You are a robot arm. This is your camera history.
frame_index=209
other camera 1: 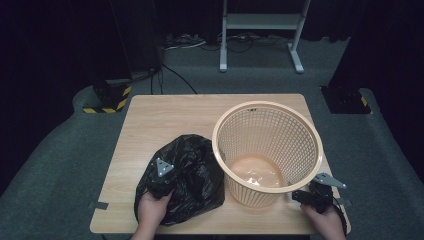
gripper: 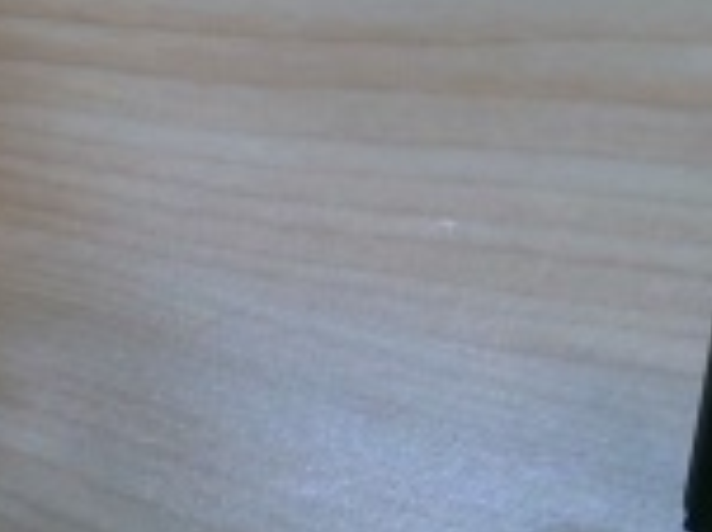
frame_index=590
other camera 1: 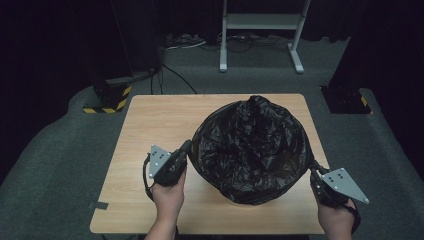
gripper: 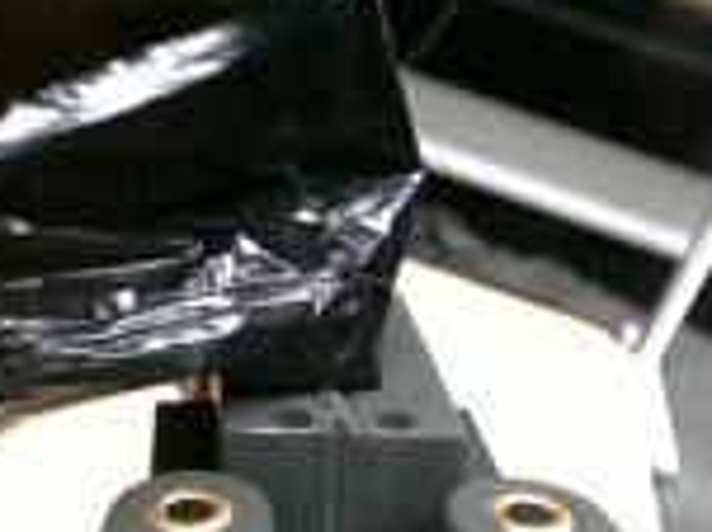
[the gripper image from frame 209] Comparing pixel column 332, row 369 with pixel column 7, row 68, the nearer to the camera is pixel column 332, row 369.
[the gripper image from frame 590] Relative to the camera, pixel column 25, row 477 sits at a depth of 334 millimetres.
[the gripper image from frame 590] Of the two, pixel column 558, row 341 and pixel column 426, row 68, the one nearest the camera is pixel column 558, row 341.
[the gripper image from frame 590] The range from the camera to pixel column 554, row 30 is 1935 millimetres.
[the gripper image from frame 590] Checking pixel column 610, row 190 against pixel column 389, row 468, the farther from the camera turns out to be pixel column 610, row 190.
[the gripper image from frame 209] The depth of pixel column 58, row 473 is 116 millimetres.
